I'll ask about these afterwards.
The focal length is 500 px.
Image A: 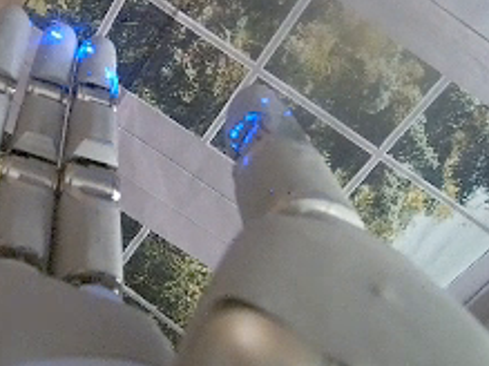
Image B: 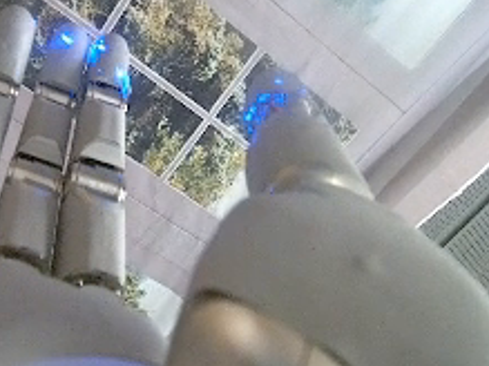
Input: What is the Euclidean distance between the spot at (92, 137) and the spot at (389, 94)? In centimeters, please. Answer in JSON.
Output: {"value_cm": 72.9}
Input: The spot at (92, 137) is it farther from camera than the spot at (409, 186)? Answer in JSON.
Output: {"value": false}
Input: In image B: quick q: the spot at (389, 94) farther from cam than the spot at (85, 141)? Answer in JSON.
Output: {"value": true}
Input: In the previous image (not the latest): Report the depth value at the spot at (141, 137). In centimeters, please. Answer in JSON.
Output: {"value_cm": 68.9}
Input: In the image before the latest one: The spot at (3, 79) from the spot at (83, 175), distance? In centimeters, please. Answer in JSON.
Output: {"value_cm": 3.7}
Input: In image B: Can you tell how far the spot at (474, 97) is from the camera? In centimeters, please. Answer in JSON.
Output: {"value_cm": 84.3}
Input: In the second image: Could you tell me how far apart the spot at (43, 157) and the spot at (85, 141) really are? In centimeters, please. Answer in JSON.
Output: {"value_cm": 1.3}
